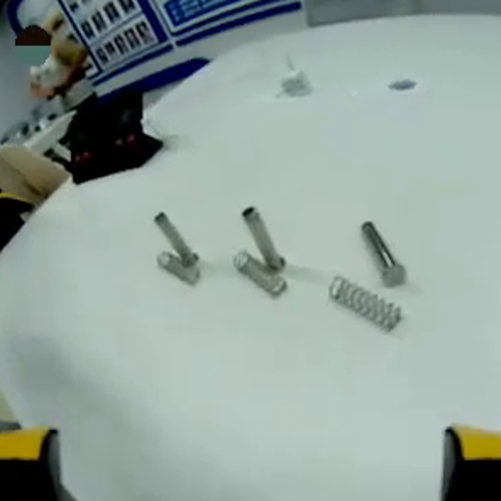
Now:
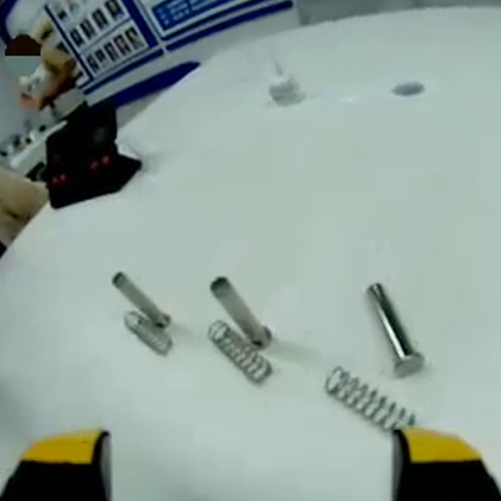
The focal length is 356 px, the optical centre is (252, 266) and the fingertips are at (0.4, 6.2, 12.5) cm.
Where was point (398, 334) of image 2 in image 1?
[387, 253]
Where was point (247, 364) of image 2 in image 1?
[267, 282]
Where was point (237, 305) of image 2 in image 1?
[262, 232]
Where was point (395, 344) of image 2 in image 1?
[384, 261]
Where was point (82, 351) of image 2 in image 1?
[113, 295]
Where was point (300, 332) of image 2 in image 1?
[308, 261]
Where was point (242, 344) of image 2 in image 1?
[262, 268]
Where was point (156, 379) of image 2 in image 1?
[185, 306]
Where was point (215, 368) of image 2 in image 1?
[238, 289]
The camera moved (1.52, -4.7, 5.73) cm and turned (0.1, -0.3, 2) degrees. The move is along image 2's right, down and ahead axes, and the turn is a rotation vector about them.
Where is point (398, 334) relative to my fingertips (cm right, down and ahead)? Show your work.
Same point in image 1: (387, 253)
Lens distortion: noticeable, but triangulation still works here
Corrected for the turn = (387, 253) rotated by (-0.1, 0.3, -2) degrees = (389, 249)
Shift in y = 249 - 334 = -85 px
Pixels from centre = 249 - 266 = -17 px
Depth = (focal length * move down - pixels from centre * move ahead) / shift = (356 * (-4.7) - (-17) * 5.73) / (-85) = (-1673.2 - (-97.41)) / (-85) = -1575.79 / (-85) = 18.5 cm
Right of the camera ≈ 8.2 cm
Down from the camera ≈ 3.8 cm
Offset = (right, down, depth) - fingertips = (8.2, 3.8, 18.5) - (0.4, 6.2, 12.5) = (7.8, -2.4, 6.0) cm
Between the fingers? no
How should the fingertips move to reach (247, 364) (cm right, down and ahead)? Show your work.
Same point in image 1: (267, 282)
Lens distortion: small
Corrected for the turn = (267, 282) rotated by (-0.1, 0.3, -2) degrees = (269, 282)
Shift in y = 282 - 364 = -82 px
Pixels from centre = 282 - 266 = 16 px
Depth = (focal length * move down - pixels from centre * move ahead) / shift = (356 * (-4.7) - 16 * 5.73) / (-82) = (-1673.2 - 91.68) / (-82) = -1764.88 / (-82) = 21.5 cm
Right of the camera ≈ -0.3 cm
Down from the camera ≈ 6.1 cm
Offset = (right, down, depth) - fingertips = (-0.3, 6.1, 21.5) - (0.4, 6.2, 12.5) = (-0.7, -0.1, 9.0) cm
Between the fingers? no
